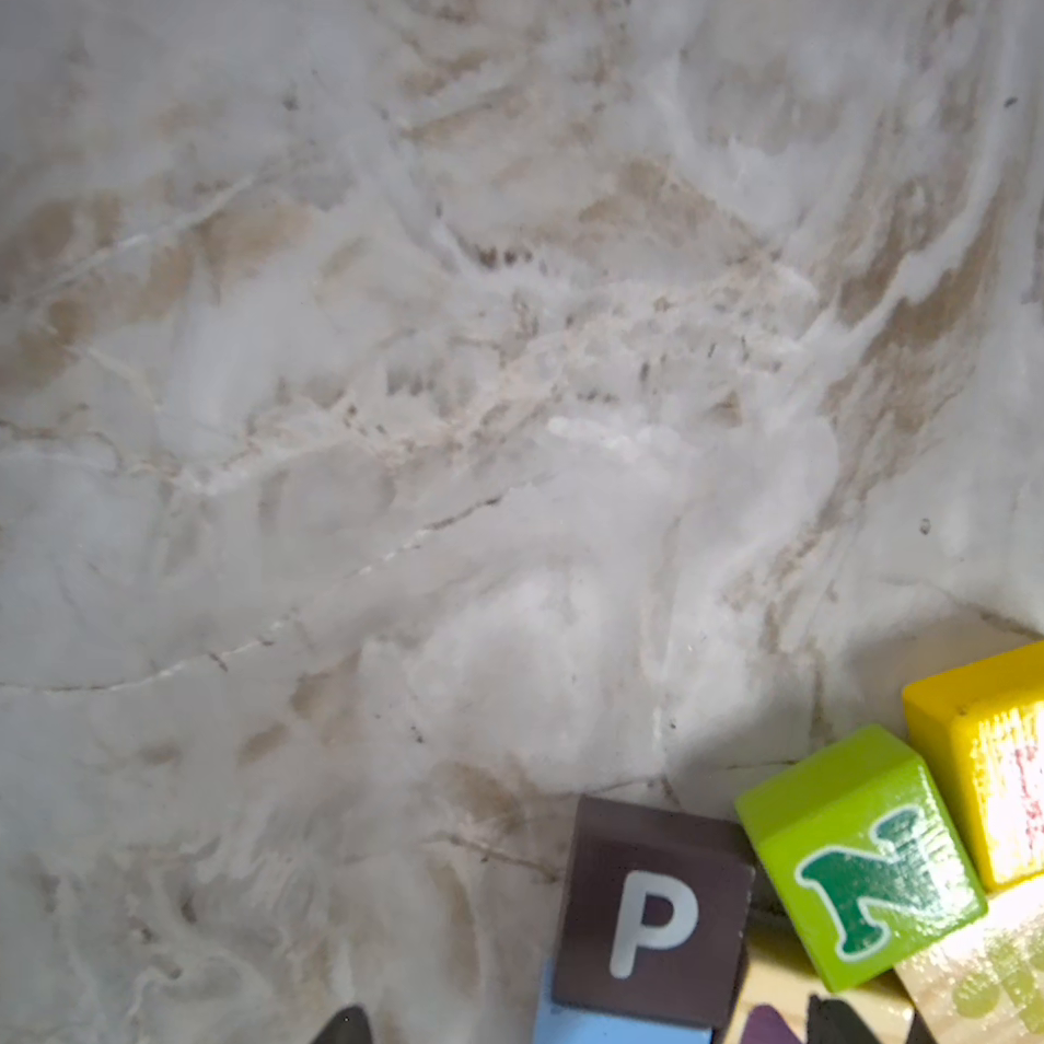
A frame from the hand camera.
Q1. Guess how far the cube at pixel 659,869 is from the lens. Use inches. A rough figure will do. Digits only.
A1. 5

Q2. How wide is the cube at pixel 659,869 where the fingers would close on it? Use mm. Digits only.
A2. 30

